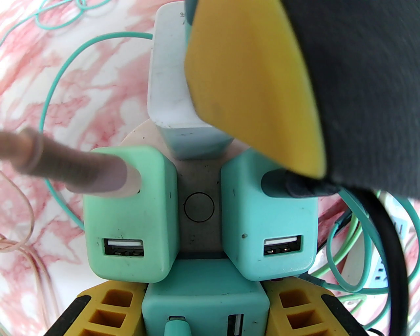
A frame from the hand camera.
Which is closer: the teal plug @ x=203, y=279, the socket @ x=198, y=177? Should be the teal plug.
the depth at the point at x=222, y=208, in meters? It's about 0.096 meters away.
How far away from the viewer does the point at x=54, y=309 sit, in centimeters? Approximately 11.8 centimeters.
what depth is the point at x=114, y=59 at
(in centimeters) About 13.5 centimeters from the camera.
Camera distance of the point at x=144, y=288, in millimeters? About 70 millimeters from the camera.
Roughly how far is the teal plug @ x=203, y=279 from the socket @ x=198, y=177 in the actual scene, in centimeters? Somewhere around 4.7 centimeters.
